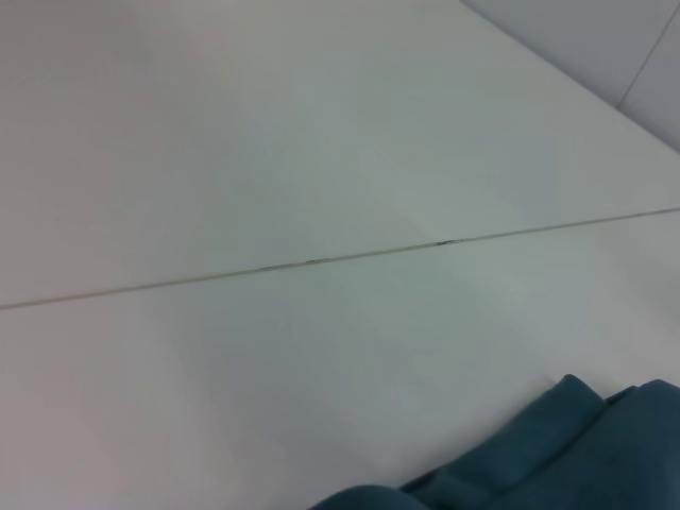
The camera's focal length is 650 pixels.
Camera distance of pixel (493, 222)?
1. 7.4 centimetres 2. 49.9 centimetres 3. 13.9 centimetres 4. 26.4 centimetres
2. 49.9 centimetres
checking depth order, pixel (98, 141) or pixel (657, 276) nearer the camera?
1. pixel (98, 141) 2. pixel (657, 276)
1. pixel (98, 141)
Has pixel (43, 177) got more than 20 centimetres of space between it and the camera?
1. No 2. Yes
2. Yes
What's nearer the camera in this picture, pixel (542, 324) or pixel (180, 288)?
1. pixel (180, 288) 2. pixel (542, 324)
1. pixel (180, 288)
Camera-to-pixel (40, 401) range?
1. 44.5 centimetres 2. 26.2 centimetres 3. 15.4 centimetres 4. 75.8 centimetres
2. 26.2 centimetres
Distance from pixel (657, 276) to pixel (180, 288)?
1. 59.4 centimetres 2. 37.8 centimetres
2. 37.8 centimetres
